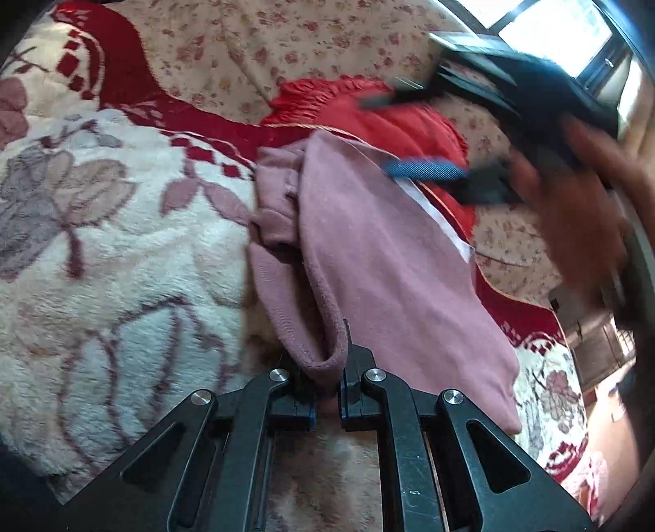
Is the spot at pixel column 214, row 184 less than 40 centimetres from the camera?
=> Yes.
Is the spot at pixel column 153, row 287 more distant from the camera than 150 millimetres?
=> No.
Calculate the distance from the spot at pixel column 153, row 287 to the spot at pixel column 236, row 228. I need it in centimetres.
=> About 7.0 centimetres.
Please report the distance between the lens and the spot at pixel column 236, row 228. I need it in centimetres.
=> About 15.5 centimetres.
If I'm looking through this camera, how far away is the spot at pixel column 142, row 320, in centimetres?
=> About 8.8 centimetres.
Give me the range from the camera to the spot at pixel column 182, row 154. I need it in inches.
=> About 6.5 inches.
